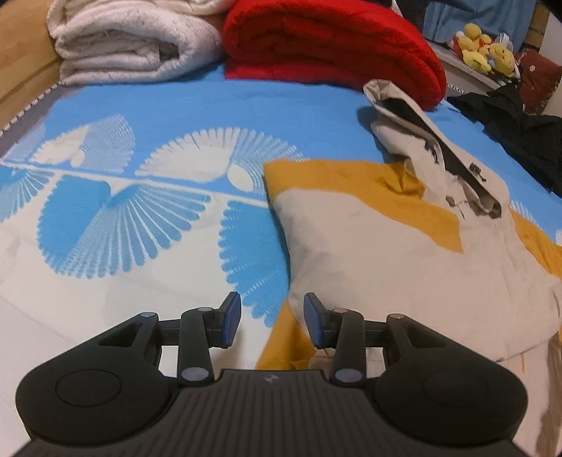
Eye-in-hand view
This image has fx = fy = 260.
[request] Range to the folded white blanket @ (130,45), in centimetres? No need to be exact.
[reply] 46 centimetres.
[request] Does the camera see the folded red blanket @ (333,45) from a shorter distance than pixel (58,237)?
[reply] Nope.
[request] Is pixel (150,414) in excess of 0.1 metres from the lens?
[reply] Nope.
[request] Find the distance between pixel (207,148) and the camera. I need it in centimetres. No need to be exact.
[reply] 38 centimetres.
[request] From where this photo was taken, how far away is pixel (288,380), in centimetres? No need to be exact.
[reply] 6 centimetres.
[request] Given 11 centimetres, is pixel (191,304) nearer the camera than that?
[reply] Nope.
